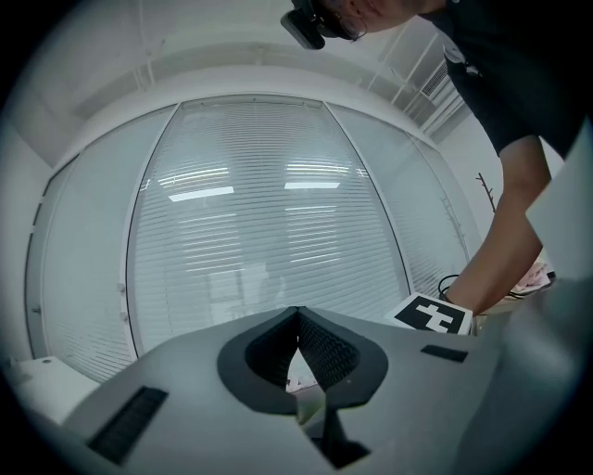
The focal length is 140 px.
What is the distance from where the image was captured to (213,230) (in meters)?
0.42

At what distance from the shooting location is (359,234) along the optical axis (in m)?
0.53

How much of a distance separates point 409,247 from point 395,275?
18.2 cm

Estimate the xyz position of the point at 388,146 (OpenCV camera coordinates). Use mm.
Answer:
(721, -733, 871)

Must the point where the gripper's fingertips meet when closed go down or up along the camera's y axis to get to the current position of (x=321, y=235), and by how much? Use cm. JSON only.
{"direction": "up", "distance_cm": 6.6}

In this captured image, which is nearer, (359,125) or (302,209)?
(302,209)

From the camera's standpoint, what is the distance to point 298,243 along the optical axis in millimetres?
470

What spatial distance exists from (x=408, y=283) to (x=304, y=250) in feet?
1.65

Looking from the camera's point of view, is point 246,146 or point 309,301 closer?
point 309,301

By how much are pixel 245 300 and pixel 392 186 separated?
905 mm

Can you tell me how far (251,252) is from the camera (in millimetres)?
428

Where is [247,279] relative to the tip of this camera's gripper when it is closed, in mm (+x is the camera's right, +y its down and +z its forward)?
(-159, 71, 293)

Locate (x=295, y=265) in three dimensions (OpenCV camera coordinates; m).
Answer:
(-0.008, 0.088, 0.445)

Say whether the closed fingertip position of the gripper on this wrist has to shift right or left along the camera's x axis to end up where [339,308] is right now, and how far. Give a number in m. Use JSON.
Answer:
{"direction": "right", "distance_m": 0.133}

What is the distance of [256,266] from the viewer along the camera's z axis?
1.375ft

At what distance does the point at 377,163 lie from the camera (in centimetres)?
72.8

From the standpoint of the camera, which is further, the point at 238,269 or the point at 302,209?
the point at 302,209

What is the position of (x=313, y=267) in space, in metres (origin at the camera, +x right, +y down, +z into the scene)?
(0.054, 0.096, 0.456)

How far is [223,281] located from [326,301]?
33.0 cm

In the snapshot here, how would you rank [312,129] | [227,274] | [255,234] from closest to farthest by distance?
[227,274]
[255,234]
[312,129]

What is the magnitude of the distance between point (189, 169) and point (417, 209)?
121.6 centimetres

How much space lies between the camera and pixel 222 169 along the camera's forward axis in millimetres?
494

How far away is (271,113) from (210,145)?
43.6 cm

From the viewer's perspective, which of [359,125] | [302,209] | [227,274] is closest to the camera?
[227,274]

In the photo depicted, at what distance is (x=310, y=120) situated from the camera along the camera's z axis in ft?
2.39

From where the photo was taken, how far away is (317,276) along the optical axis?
1.472 ft

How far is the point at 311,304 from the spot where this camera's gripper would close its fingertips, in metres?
0.35
